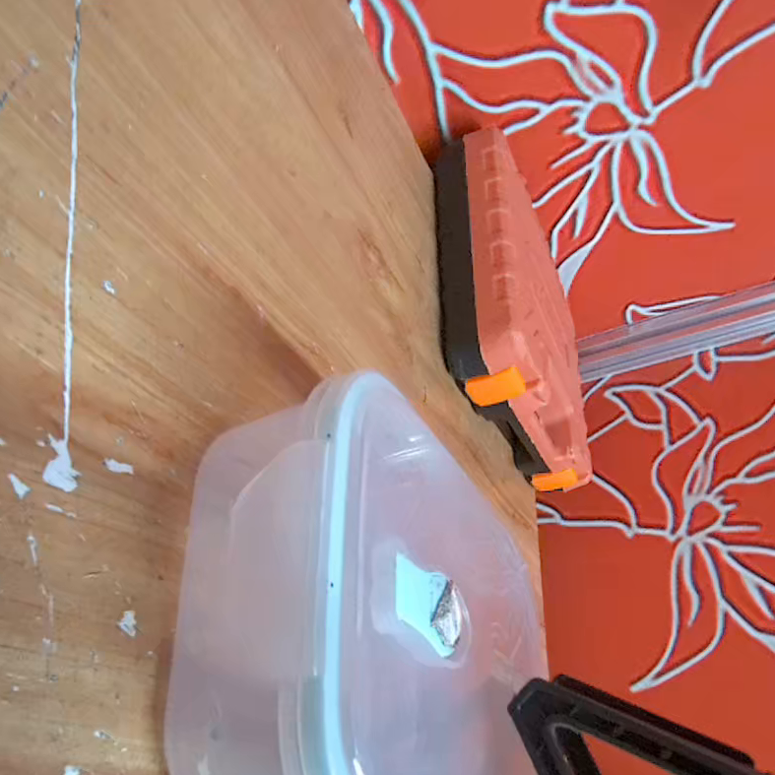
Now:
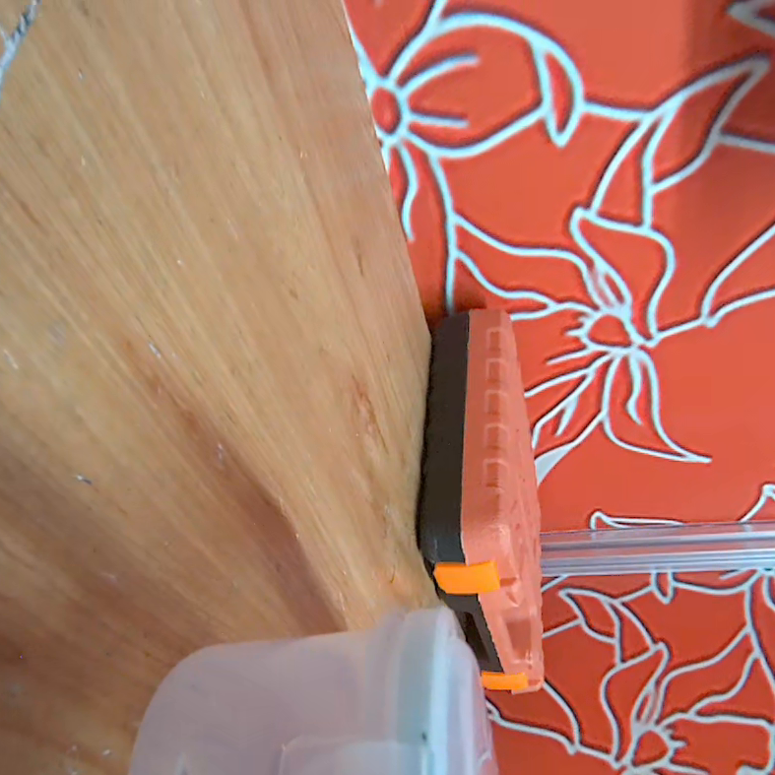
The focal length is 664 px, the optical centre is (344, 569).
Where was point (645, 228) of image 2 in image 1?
[619, 5]
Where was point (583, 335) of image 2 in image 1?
[580, 130]
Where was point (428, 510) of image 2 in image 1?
[451, 333]
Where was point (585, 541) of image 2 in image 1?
[623, 336]
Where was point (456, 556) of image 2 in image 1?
[480, 370]
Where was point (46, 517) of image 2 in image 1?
[163, 370]
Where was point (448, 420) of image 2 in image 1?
[458, 248]
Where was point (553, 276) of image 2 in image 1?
[539, 78]
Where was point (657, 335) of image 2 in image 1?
[653, 110]
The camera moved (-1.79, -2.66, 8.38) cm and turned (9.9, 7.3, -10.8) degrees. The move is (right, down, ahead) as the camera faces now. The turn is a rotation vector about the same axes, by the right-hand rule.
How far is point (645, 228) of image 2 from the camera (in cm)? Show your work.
Match in image 1: (619, 5)
Lens distortion: small, but non-square pixels can throw off triangulation
Depth by eye ≈ 43.3 cm
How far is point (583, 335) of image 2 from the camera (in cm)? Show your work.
Match in image 1: (580, 130)
Lens distortion: small, but non-square pixels can throw off triangulation
Depth by eye ≈ 50.7 cm
